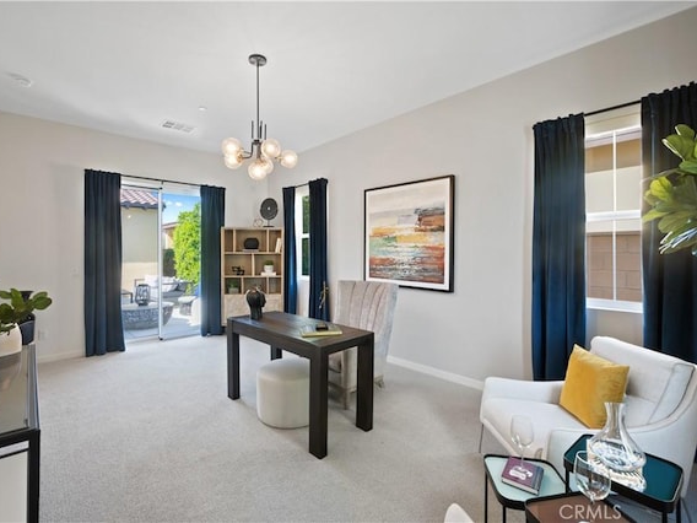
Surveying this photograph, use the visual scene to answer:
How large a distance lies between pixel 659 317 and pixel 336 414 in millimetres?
2382

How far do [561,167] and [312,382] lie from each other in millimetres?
2513

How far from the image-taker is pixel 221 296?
556cm

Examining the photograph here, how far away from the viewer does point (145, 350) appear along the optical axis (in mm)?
4609

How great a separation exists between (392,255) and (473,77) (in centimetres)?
197

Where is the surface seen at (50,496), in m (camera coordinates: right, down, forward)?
(-1.63, 1.28, 1.84)

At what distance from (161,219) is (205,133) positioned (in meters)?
1.52

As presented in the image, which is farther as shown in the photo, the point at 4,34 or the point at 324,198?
the point at 324,198

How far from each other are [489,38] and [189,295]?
513cm

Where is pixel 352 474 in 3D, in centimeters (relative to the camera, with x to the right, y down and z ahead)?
(2, 128, 211)

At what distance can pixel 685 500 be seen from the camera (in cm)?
197

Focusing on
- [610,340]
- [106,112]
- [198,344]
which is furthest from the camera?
[198,344]

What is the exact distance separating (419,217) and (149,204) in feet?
13.1

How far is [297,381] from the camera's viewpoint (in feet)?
8.70

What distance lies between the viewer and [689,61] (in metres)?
2.39

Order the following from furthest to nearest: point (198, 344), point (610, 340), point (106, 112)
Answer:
1. point (198, 344)
2. point (106, 112)
3. point (610, 340)

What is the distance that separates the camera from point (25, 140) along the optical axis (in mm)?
3968

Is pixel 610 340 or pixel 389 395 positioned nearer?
pixel 610 340

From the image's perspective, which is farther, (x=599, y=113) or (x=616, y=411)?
(x=599, y=113)

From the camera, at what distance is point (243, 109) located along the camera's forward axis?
12.9 ft

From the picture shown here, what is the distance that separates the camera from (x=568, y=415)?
2076 mm

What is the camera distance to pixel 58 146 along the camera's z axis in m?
4.19

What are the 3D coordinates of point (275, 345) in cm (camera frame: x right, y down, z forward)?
(-57, 65, 267)
